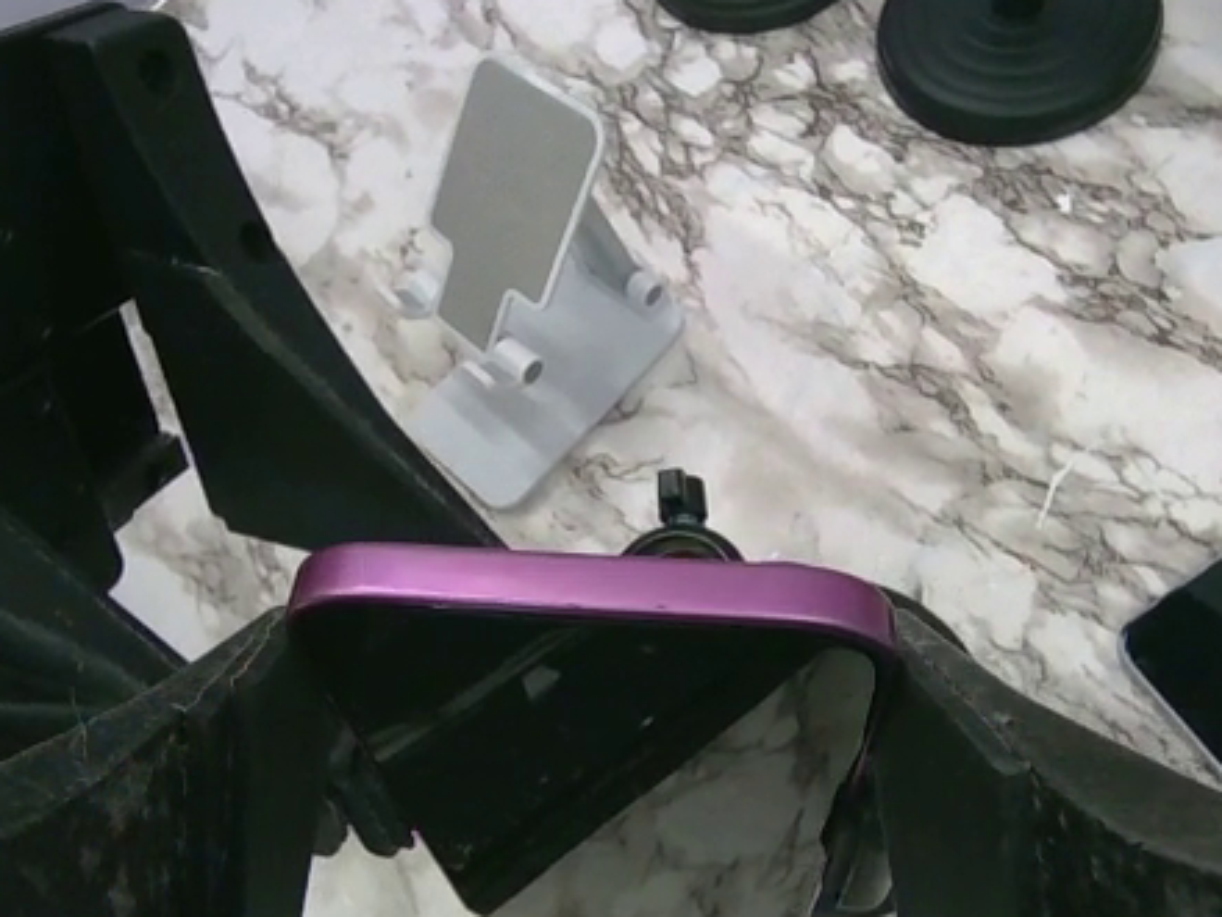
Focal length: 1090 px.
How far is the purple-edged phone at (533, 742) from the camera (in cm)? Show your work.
Physical size ≈ 6.5 cm
Endpoints: (353, 733), (860, 759)
Apparent size = √((860 - 353)² + (759 - 733)²) = 508 px
Distance from the camera = focal length × physical size / apparent size = 1090 × 6.5 / 508 = 13.9 cm
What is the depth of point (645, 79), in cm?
49.4
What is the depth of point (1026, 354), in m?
0.402
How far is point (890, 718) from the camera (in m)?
0.131
